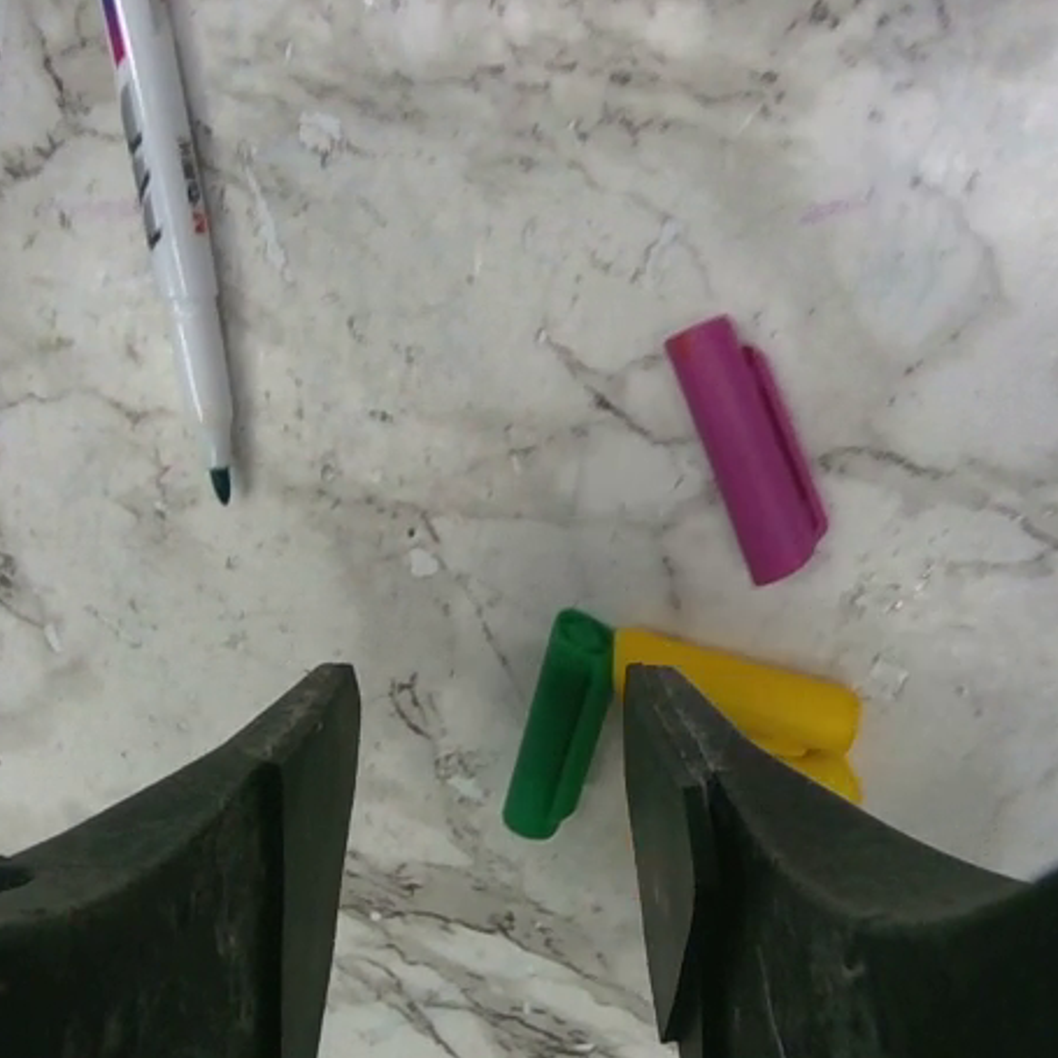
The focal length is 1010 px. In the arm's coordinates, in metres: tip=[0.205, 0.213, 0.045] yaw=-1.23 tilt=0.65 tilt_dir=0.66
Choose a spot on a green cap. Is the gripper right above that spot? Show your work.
Green cap: at (559, 721)
Where the gripper would land: (542, 616)
Error right in the picture ≈ 0.005 m
Error up in the picture ≈ -0.017 m
Picture right, in the arm's axes = (cos(yaw), sin(yaw)) = (cos(-1.23), sin(-1.23)) = (0.334, -0.942)
Picture up, in the arm's axes = (-sin(yaw), cos(yaw)) = (0.942, 0.334)
Move = error right × picture right + error up × picture up = 0.005 × (0.334, -0.942) + (-0.017) × (0.942, 0.334) = (-0.014, -0.010) m
Goal = tip + move = (0.205, 0.213) + (-0.014, -0.010) = (0.191, 0.203) m
Distance to move = √((-0.014)² + (-0.010)²) = 0.017 m
Lined up (within 0.02 m)? 0.017 < 0.02, so yes
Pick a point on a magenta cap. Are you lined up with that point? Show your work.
Magenta cap: at (745, 445)
Where the gripper would land: (542, 616)
Error right in the picture ≈ 0.034 m
Error up in the picture ≈ 0.034 m
Picture right, in the arm's axes = (cos(yaw), sin(yaw)) = (cos(-1.23), sin(-1.23)) = (0.334, -0.942)
Picture up, in the arm's axes = (-sin(yaw), cos(yaw)) = (0.942, 0.334)
Move = error right × picture right + error up × picture up = 0.034 × (0.334, -0.942) + 0.034 × (0.942, 0.334) = (0.043, -0.021) m
Goal = tip + move = (0.205, 0.213) + (0.043, -0.021) = (0.248, 0.192) m
Distance to move = √(0.043² + (-0.021)²) = 0.048 m
Lined up (within 0.02 m)? 0.048 ≥ 0.02, so no
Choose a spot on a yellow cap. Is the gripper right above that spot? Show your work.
Yellow cap: at (738, 687)
Where the gripper would land: (542, 616)
Error right in the picture ≈ 0.035 m
Error up in the picture ≈ -0.008 m
Picture right, in the arm's axes = (cos(yaw), sin(yaw)) = (cos(-1.23), sin(-1.23)) = (0.334, -0.942)
Picture up, in the arm's axes = (-sin(yaw), cos(yaw)) = (0.942, 0.334)
Move = error right × picture right + error up × picture up = 0.035 × (0.334, -0.942) + (-0.008) × (0.942, 0.334) = (0.004, -0.036) m
Goal = tip + move = (0.205, 0.213) + (0.004, -0.036) = (0.209, 0.177) m
Distance to move = √(0.004² + (-0.036)²) = 0.036 m
Lined up (within 0.02 m)? 0.036 ≥ 0.02, so no
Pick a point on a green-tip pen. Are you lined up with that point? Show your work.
Green-tip pen: at (170, 229)
Where the gripper would land: (542, 616)
Error right in the picture ≈ -0.059 m
Error up in the picture ≈ 0.066 m
Picture right, in the arm's axes = (cos(yaw), sin(yaw)) = (cos(-1.23), sin(-1.23)) = (0.334, -0.942)
Picture up, in the arm's axes = (-sin(yaw), cos(yaw)) = (0.942, 0.334)
Move = error right × picture right + error up × picture up = -0.059 × (0.334, -0.942) + 0.066 × (0.942, 0.334) = (0.042, 0.078) m
Goal = tip + move = (0.205, 0.213) + (0.042, 0.078) = (0.247, 0.291) m
Distance to move = √(0.042² + 0.078²) = 0.089 m
Lined up (within 0.02 m)? 0.089 ≥ 0.02, so no
